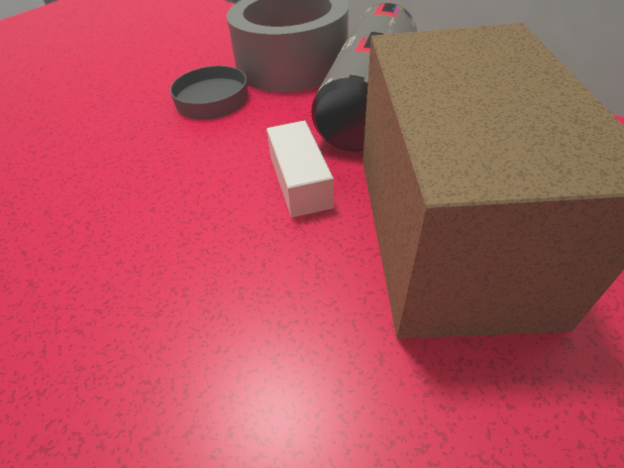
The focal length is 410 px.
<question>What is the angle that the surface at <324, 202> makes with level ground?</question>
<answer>90 degrees</answer>
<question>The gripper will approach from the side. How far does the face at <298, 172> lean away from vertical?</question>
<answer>90 degrees</answer>
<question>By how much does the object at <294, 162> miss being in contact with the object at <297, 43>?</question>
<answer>3.3 inches</answer>
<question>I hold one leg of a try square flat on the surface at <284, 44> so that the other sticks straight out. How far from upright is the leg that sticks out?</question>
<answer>90 degrees</answer>
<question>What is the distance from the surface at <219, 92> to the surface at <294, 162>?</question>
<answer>5.8 inches</answer>
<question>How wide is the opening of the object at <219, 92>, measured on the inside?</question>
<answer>2.4 inches</answer>
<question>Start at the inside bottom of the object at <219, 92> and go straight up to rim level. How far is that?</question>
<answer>0.4 inches</answer>
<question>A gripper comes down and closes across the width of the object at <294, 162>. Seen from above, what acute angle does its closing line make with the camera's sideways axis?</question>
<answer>13 degrees</answer>
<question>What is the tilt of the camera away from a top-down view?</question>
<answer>43 degrees</answer>
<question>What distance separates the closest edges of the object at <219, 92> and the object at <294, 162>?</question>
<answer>2.8 inches</answer>
